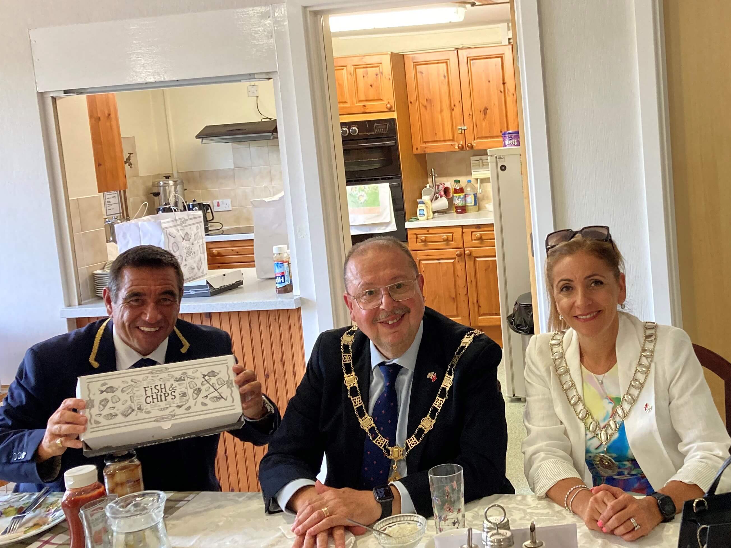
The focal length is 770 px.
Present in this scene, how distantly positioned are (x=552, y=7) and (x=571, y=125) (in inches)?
17.5

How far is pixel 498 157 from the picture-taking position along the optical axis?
4.13m

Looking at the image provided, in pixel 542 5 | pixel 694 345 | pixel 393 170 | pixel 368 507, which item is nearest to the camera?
pixel 368 507

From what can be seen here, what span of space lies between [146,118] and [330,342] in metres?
5.17

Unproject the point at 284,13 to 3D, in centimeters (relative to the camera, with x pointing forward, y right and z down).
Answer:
(301, -32, -102)

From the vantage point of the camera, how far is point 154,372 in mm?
1552

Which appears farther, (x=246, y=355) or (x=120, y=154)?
(x=120, y=154)

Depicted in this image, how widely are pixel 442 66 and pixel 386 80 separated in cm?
48

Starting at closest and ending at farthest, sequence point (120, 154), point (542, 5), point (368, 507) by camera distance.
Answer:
point (368, 507)
point (542, 5)
point (120, 154)

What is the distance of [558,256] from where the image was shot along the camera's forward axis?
5.79ft

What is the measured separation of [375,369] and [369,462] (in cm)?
21

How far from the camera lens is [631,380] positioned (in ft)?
5.46

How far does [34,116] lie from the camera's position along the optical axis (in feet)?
10.7

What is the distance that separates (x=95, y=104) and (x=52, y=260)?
865 mm

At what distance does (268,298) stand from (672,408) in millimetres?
1877

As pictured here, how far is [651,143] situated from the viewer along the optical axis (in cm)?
286

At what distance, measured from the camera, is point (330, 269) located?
3.13 m

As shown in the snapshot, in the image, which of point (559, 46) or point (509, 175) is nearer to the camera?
point (559, 46)

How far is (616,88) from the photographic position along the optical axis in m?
2.87

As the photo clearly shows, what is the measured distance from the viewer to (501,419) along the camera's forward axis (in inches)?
66.9

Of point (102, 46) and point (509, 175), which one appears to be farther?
point (509, 175)

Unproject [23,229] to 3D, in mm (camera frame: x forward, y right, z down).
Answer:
(3329, -1491, -195)

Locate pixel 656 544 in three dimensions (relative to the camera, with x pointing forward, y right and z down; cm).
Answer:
(130, 50, 46)
